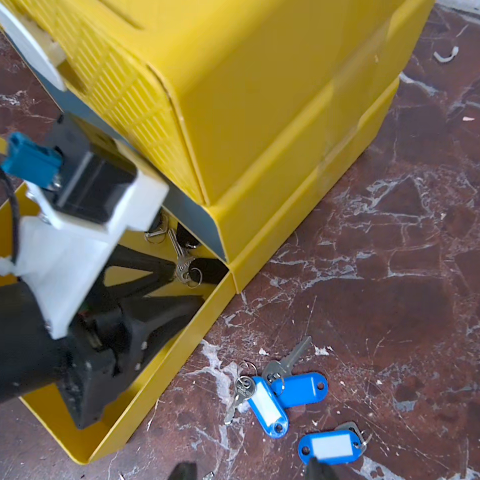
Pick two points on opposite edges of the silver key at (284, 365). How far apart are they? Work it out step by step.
Physical size ~ 4.2 cm
Edges: (266, 379), (307, 349)
Size in pixels = sqrt((307 - 266)**2 + (379 - 349)**2) = 51 px
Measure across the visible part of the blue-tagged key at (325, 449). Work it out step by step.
Physical size ~ 5.2 cm
Edges: (300, 457), (363, 438)
Size in pixels = sqrt((363 - 300)**2 + (457 - 438)**2) = 66 px
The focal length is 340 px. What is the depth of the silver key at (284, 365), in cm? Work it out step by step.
Depth = focal length * physical size / size in pixels = 340 * 4.2 / 51 = 28.0 cm
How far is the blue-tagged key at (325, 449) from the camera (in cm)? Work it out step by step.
Depth = focal length * physical size / size in pixels = 340 * 5.2 / 66 = 26.8 cm
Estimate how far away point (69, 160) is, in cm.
14.4
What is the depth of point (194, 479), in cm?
9.3
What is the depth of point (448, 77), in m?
0.357
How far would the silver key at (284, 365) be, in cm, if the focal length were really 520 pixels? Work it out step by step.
Depth = focal length * physical size / size in pixels = 520 * 4.2 / 51 = 42.8 cm
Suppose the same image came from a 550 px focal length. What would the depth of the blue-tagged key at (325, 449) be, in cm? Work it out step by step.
Depth = focal length * physical size / size in pixels = 550 * 5.2 / 66 = 43.3 cm
